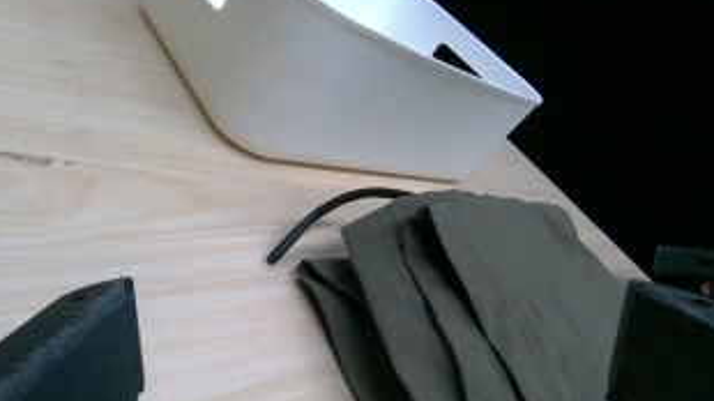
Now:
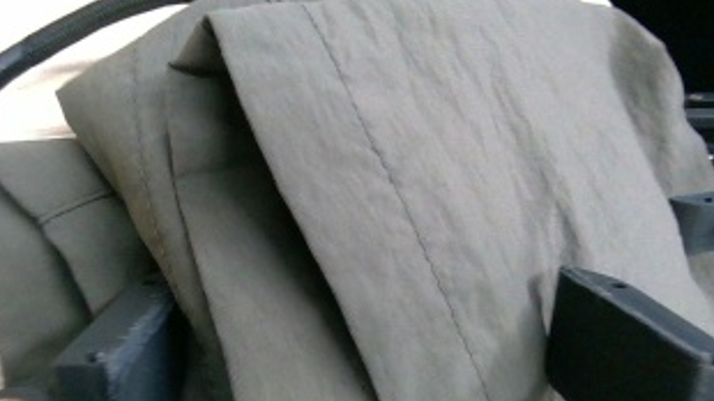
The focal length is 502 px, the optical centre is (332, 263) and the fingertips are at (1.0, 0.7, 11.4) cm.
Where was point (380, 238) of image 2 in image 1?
[477, 276]
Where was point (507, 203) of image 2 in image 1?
[517, 272]
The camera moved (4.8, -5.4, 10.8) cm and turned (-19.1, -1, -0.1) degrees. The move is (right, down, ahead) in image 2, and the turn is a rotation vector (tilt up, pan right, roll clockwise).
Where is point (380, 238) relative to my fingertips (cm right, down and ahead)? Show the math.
Same point in image 1: (477, 276)
Lens distortion: small
Without the rotation = (477, 276) rotated by (19.1, 1, 0.1) degrees = (494, 103)
Disparity in y = 103 - 238 = -135 px
Pixels from centre = 103 - 263 = -160 px
Depth = (focal length × move down - pixels from centre × move ahead) / disparity = (502 × (-5.4) - (-160) × 10.8) / (-135) = (-2710.8 - (-1728)) / (-135) = -982.8 / (-135) = 7.3 cm
Right of the camera = (x - centre x) × depth / focal length = (380 - 332) × 7.3 / 502 = 0.7 cm
Down from the camera = (y - centre y) × depth / focal length = (238 - 263) × 7.3 / 502 = -0.4 cm
From the fingertips = (right, down, depth) - fingertips = (0.7, -0.4, 7.3) - (1.0, 0.7, 11.4) = (-0.3, -1.1, -4.1) cm
Between the fingers? no
